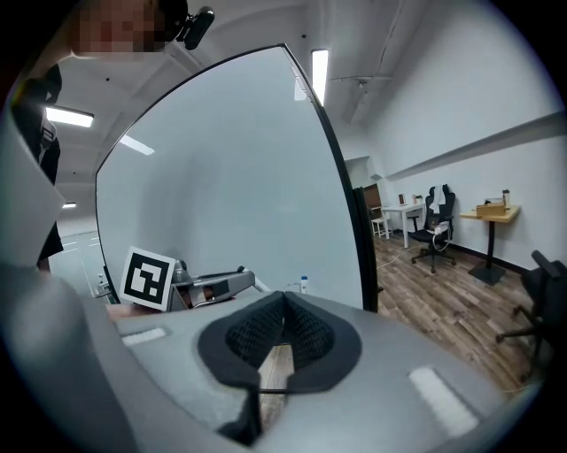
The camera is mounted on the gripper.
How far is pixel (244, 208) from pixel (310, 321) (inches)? Around 10.3 inches, point to point.
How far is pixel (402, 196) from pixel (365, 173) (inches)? Around 51.7 inches, point to point.
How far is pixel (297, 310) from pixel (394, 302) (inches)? Around 66.4 inches, point to point.
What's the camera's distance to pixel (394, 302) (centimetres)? It's 106.0 centimetres away.
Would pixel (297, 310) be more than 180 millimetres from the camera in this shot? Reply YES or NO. NO
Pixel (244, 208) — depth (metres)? About 0.291 metres from the camera.
